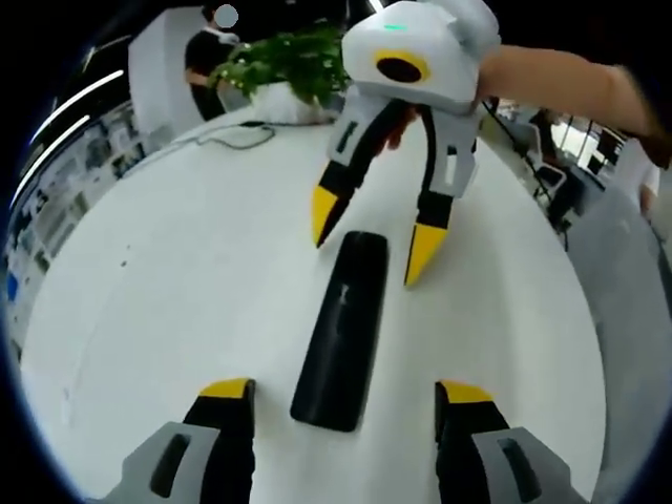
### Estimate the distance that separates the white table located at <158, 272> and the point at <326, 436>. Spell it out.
Twenty-three centimetres.

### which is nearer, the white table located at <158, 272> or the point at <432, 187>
The point at <432, 187>.

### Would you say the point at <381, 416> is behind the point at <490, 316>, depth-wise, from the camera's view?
No.

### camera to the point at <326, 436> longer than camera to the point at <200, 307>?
No.

